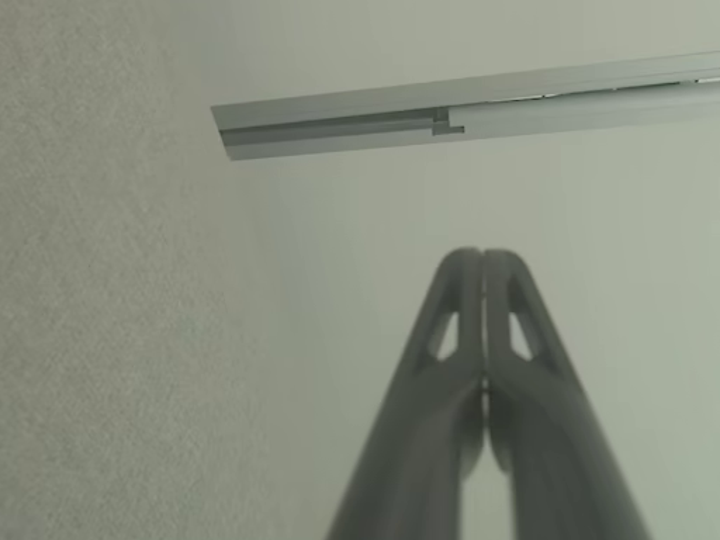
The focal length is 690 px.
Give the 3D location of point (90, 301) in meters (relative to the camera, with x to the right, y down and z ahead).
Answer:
(-0.091, 0.010, 0.259)

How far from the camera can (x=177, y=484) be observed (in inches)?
12.04

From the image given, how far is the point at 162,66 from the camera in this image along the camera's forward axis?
33.6cm

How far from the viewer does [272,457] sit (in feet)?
1.369

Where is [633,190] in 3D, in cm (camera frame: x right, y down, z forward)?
(32.3, -9.4, 77.0)

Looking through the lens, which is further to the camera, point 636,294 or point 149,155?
point 636,294

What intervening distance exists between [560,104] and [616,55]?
8.1 centimetres

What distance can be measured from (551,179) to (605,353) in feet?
0.944

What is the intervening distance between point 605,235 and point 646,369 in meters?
0.241

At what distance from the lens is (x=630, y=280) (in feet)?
2.769

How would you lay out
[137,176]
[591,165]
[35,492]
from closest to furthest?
[35,492], [137,176], [591,165]

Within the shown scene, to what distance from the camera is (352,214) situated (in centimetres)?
82.3

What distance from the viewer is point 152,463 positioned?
290mm

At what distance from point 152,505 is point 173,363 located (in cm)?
5.7

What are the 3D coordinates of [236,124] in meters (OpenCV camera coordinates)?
(-0.125, -0.155, 0.752)

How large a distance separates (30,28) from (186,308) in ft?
0.444

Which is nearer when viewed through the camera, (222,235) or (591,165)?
(222,235)

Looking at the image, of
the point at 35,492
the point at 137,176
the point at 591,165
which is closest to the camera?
the point at 35,492

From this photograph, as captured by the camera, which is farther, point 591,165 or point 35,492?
point 591,165

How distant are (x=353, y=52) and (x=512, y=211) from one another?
0.866ft

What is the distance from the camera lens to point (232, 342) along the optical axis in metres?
0.379

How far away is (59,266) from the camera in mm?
245

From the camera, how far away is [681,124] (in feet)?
2.361
